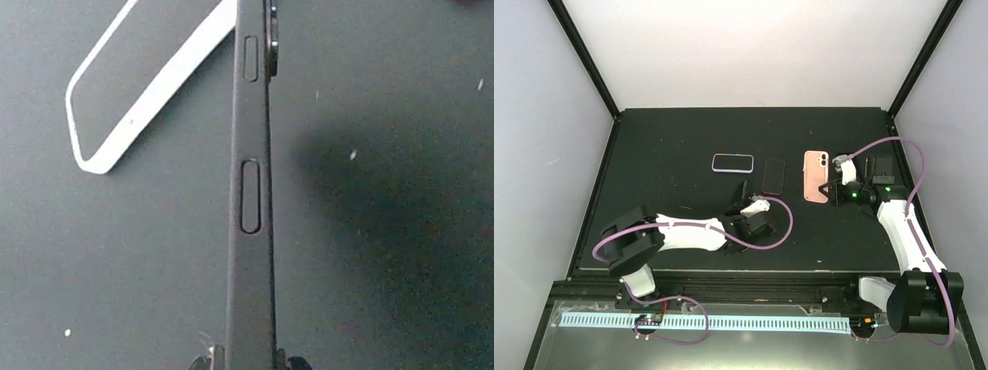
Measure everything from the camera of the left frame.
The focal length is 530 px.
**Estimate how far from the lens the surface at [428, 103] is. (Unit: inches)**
6.8 in.

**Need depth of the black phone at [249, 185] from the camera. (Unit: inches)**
3.8 in.

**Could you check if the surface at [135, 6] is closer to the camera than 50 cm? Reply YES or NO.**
YES.

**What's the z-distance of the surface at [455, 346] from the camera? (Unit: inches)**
5.8 in.

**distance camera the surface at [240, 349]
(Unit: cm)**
7.8 cm.

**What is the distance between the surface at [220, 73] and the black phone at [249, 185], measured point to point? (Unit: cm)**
16.0 cm.

